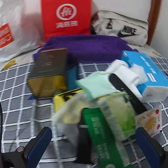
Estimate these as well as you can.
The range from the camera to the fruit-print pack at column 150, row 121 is 13.2cm.
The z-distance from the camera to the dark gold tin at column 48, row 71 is 17.9cm.
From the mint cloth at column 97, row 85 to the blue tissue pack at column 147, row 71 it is 12.1cm.
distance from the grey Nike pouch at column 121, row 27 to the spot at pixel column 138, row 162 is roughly 53.8cm
